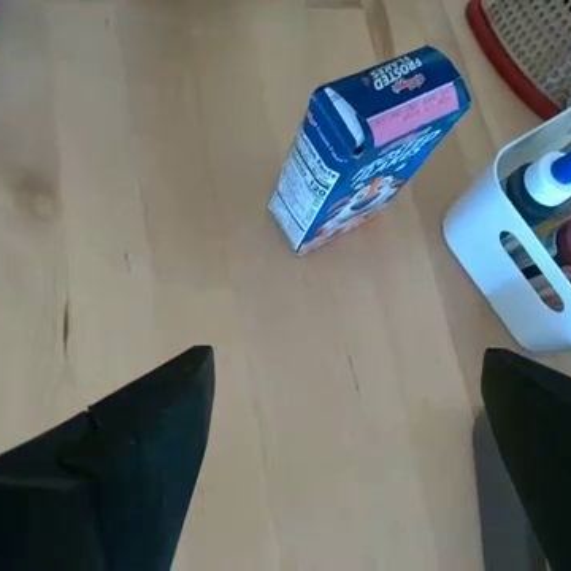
If the hand sits mid-frame, which side of it, left or right, has less room to spare because of the white tub at (x=506, y=294)?

right

If you faced the camera, which of your ears, right or left, would be farther from the white tub at (x=506, y=294)?

right

